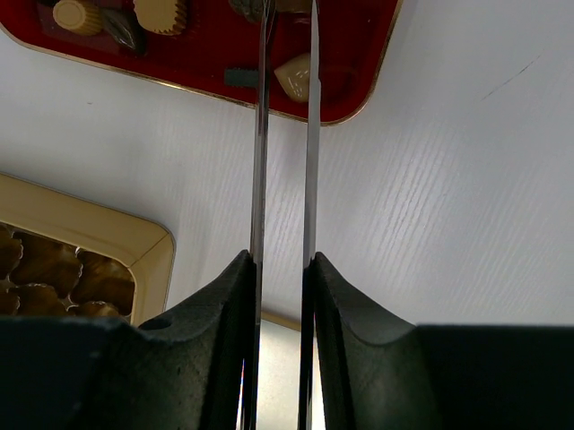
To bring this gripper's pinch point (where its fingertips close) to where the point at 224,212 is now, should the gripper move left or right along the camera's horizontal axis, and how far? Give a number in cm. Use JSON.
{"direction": "left", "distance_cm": 4.4}

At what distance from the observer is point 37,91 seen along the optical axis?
0.242m

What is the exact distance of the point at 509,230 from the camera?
0.780ft

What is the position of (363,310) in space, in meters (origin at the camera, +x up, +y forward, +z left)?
(-0.023, 0.084, -0.018)

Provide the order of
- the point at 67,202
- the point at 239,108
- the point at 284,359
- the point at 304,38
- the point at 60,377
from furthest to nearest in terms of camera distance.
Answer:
the point at 284,359, the point at 67,202, the point at 239,108, the point at 304,38, the point at 60,377

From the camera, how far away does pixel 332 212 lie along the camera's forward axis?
248 millimetres

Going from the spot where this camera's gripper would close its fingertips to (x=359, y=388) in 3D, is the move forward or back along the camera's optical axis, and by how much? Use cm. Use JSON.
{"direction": "back", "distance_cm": 9.2}

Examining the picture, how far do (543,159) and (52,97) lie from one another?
330 mm

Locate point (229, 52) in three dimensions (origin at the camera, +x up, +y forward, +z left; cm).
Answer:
(10.1, 21.8, 3.7)

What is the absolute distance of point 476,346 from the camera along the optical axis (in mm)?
33

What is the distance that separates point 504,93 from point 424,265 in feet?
0.402

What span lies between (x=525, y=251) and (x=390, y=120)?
132 mm

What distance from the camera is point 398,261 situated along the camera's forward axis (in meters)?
0.254

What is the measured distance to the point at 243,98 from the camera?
0.700 feet

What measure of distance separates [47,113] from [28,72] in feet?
0.092

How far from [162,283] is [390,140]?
19.4 cm

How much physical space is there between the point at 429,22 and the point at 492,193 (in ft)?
0.377

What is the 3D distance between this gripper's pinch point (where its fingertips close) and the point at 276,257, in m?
0.117

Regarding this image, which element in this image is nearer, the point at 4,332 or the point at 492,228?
the point at 4,332

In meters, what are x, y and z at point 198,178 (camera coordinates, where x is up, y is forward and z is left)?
(0.026, 0.251, 0.064)

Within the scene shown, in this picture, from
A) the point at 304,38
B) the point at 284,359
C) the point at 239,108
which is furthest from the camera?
the point at 284,359

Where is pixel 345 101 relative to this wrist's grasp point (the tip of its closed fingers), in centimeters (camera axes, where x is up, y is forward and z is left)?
(8.7, 6.4, -3.8)

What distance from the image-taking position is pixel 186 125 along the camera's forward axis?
0.238 metres

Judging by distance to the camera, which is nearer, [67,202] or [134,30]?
[134,30]

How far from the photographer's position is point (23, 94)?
244 millimetres

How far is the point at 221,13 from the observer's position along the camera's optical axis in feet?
0.692
